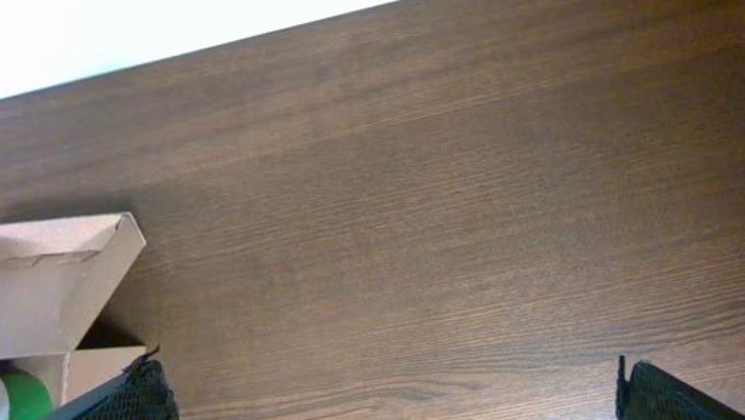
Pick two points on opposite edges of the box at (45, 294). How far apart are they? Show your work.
True span ≈ 16.7 cm
Endpoints: (45, 220), (45, 386)
Apparent span = 386 − 220 = 166 px
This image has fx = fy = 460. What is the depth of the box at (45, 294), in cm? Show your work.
Depth = focal length × true span / apparent span = 460 × 16.7 / 166 = 46.3 cm
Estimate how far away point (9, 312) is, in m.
0.41
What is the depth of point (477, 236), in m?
0.46
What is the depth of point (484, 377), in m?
0.43
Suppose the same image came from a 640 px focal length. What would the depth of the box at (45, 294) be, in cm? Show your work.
Depth = focal length × true span / apparent span = 640 × 16.7 / 166 = 64.4 cm
